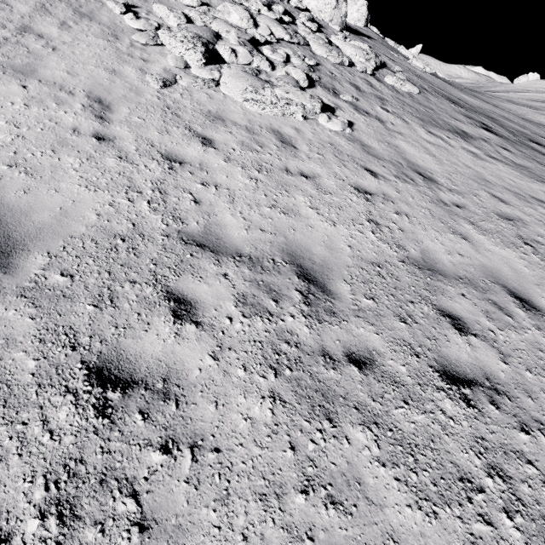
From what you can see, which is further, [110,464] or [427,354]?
[427,354]

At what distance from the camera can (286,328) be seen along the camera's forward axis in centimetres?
354

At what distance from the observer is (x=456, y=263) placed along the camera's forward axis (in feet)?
17.7

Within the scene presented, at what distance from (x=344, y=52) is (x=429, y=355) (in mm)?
16236

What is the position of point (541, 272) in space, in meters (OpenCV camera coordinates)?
(5.77, -0.01, 5.85)

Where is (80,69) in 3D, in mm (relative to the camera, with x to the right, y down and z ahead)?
(-4545, -4807, 6449)

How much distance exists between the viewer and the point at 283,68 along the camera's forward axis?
32.2 feet

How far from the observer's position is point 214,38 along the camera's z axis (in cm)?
908

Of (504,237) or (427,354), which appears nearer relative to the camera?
(427,354)

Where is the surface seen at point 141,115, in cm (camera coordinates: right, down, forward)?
(-286, -344, 596)

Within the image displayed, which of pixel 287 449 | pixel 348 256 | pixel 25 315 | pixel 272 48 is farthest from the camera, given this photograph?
pixel 272 48

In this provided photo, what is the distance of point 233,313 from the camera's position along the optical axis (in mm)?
3523

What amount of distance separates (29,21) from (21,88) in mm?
3757

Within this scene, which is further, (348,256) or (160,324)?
(348,256)

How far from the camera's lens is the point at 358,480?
103 inches

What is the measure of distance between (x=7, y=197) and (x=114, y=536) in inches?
173

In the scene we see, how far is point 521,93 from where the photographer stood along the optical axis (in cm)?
6631

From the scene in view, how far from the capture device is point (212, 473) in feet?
7.95

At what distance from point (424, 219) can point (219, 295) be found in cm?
501

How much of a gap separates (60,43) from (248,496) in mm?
10406

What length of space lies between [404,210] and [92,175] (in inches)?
243

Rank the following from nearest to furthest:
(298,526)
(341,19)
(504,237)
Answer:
(298,526), (504,237), (341,19)

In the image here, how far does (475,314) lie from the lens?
14.8 ft
